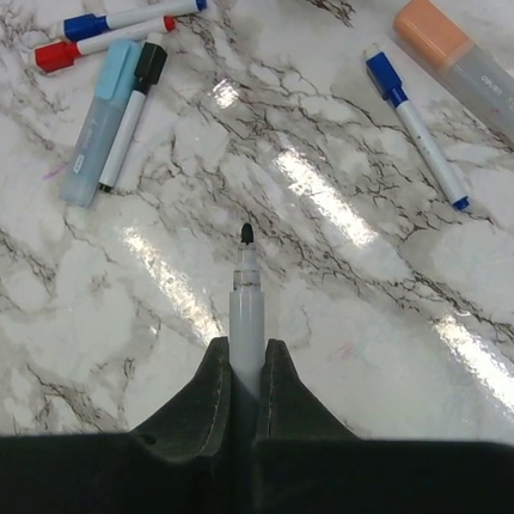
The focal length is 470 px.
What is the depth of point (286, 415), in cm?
8.7
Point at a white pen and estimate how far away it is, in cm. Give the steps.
Location: (152, 60)
Edges: (108, 190), (160, 35)
Size in pixels = √((160 - 108)² + (190 - 35)²) = 163 px
Real size ≈ 11.3 cm
Distance from the camera = focal length · real size / size in pixels = 470 · 11.3 / 163 = 32.6 cm
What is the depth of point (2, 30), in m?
0.36
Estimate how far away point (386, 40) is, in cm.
28.7
